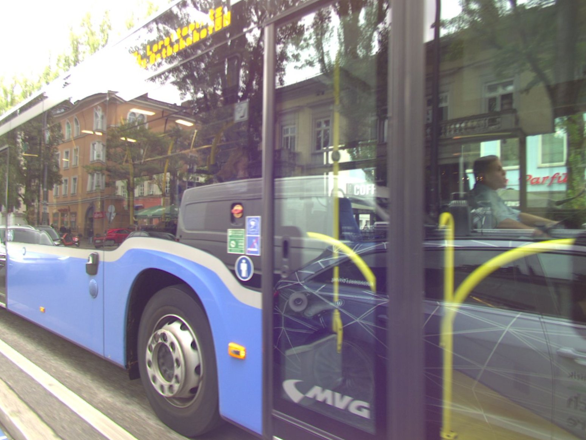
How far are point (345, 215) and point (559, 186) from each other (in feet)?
2.35

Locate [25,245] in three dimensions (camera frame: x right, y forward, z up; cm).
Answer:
(-295, 397, -27)

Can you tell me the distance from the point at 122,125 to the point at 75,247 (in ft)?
4.10

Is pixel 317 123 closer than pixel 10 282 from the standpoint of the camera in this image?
Yes

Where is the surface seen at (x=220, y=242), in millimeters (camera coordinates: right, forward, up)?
(-1113, 5717, -336)

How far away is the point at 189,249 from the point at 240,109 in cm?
371

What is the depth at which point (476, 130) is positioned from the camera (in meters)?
3.56

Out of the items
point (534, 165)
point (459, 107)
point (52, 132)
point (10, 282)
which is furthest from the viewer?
point (10, 282)

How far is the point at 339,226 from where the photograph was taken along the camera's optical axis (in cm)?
160

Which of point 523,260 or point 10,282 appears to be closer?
point 523,260

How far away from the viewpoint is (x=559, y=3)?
1150 mm

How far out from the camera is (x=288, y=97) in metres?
1.74

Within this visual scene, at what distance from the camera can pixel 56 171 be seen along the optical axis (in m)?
8.06

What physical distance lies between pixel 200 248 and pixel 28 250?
2.12 meters

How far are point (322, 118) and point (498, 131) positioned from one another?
2.46m

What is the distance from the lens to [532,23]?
1210 mm

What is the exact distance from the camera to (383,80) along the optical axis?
153 cm

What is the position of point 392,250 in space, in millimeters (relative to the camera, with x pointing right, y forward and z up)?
(1000, 3878, -300)

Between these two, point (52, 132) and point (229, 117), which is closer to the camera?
point (229, 117)

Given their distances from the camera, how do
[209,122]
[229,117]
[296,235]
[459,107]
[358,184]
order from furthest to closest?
[459,107], [296,235], [209,122], [229,117], [358,184]

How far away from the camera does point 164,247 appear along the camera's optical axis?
5351 mm

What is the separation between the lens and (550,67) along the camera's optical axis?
117 centimetres

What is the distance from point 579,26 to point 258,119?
1.40m
